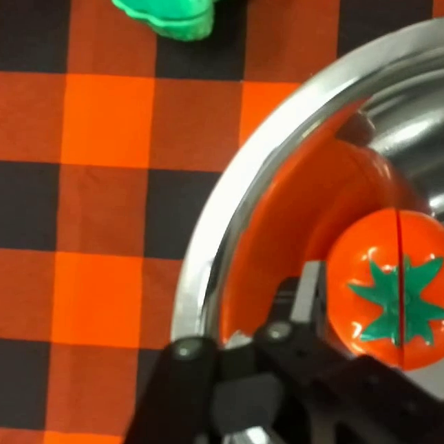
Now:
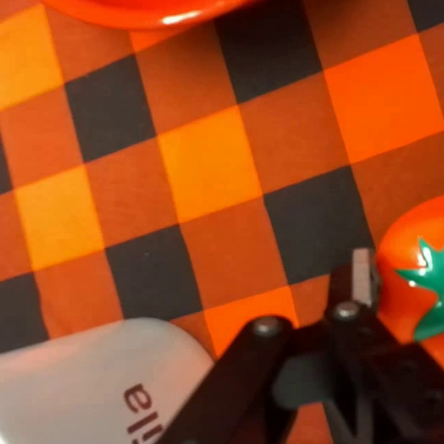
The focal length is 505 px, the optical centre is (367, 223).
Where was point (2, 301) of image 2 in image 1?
out of view
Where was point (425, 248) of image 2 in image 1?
moved
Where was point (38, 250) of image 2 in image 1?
out of view
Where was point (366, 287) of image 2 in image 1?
on the gripper
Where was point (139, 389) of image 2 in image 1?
out of view
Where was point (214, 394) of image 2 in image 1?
on the gripper
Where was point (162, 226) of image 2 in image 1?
out of view
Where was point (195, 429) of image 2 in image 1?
on the gripper
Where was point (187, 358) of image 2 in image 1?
out of view
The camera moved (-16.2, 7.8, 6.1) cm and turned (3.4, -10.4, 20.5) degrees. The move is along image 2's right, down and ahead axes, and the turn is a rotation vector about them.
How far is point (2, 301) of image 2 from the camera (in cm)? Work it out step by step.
Match in image 1: out of view, so can't triangulate
Depth by eye ≈ 24.3 cm
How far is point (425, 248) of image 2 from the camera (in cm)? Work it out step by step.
Match in image 1: it moved, so can't triangulate
Depth by eye ≈ 15.3 cm
